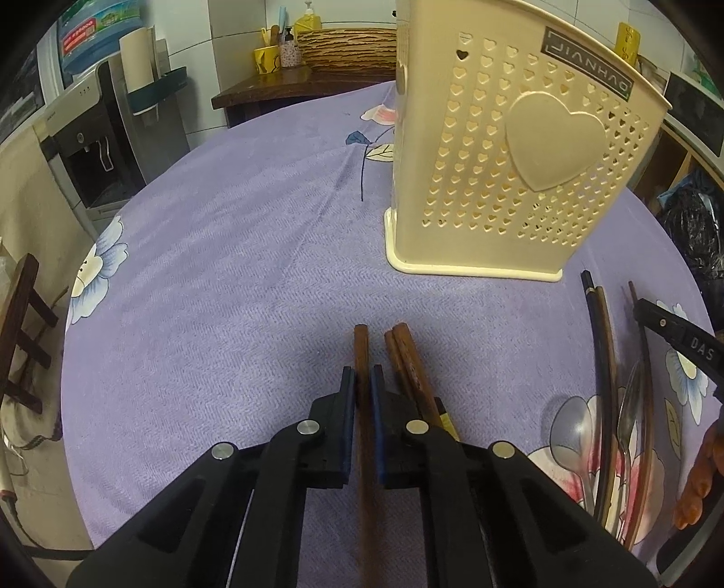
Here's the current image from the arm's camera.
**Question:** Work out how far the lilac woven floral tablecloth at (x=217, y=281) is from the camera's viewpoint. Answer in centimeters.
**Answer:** 15.8 centimeters

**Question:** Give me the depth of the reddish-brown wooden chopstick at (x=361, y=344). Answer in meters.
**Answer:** 0.134 meters

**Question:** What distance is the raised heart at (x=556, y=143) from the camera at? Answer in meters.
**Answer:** 0.083 meters

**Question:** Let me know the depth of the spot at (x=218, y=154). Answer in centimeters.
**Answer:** 25.4 centimeters

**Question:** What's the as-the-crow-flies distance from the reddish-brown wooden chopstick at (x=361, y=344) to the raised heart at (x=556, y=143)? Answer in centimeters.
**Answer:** 13.3 centimeters

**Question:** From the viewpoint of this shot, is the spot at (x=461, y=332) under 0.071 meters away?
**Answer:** No

